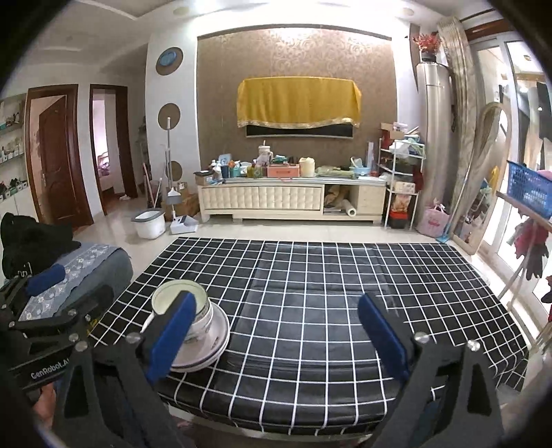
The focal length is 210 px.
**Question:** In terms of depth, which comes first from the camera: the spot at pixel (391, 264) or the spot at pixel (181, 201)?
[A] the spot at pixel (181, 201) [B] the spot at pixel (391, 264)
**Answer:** [B]

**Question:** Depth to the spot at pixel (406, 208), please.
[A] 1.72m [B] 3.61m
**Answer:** [A]

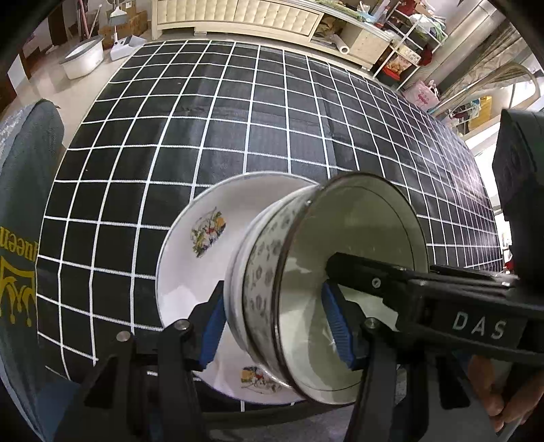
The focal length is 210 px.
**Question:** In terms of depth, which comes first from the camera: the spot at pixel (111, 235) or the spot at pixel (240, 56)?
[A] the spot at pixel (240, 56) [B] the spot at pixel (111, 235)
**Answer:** [B]

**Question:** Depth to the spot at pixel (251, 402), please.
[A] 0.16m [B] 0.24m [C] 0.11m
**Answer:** [C]

